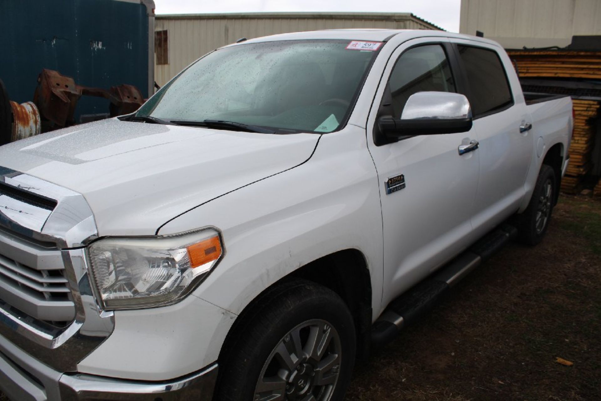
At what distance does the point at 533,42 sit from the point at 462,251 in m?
6.89

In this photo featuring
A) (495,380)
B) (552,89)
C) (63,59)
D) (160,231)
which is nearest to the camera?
(160,231)

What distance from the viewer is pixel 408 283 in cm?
277

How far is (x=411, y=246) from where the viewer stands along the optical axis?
268cm

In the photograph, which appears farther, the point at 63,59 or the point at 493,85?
the point at 63,59

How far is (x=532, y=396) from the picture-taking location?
270 cm

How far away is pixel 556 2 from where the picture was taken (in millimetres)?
8641

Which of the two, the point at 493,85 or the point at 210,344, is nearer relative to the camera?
the point at 210,344

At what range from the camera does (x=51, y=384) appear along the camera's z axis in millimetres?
1650

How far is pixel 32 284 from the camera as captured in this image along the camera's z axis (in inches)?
68.4

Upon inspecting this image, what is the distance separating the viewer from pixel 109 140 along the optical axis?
229 centimetres

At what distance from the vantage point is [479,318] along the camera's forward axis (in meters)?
3.55

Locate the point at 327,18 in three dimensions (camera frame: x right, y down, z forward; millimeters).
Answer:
(599, -4025, 11633)

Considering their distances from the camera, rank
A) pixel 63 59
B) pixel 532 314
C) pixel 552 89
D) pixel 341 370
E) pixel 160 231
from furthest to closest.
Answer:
pixel 552 89, pixel 63 59, pixel 532 314, pixel 341 370, pixel 160 231

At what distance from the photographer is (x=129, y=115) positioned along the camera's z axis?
3.12 metres

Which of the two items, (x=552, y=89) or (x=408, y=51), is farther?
(x=552, y=89)

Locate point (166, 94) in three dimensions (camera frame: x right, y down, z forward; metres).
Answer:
(-0.82, -0.64, 3.20)

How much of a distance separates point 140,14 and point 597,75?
6276 mm

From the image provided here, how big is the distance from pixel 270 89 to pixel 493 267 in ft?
9.05

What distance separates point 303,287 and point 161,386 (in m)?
0.65

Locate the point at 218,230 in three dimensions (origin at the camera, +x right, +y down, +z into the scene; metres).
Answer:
(-0.27, 0.10, 1.72)

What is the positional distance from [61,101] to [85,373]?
401cm

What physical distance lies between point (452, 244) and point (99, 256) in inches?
83.2
